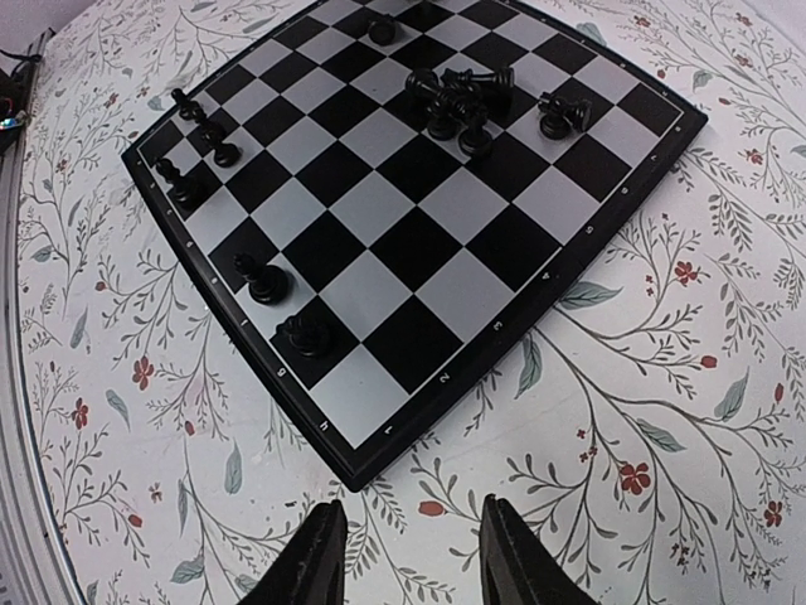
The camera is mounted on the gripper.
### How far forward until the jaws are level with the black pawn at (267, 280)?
About 116 millimetres.

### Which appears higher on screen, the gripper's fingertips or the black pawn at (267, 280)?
The black pawn at (267, 280).

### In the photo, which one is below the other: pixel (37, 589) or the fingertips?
Pixel (37, 589).

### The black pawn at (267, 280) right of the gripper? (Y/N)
N.

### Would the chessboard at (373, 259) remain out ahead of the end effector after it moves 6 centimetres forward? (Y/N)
Y.

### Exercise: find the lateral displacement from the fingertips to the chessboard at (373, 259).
Left 15 millimetres.

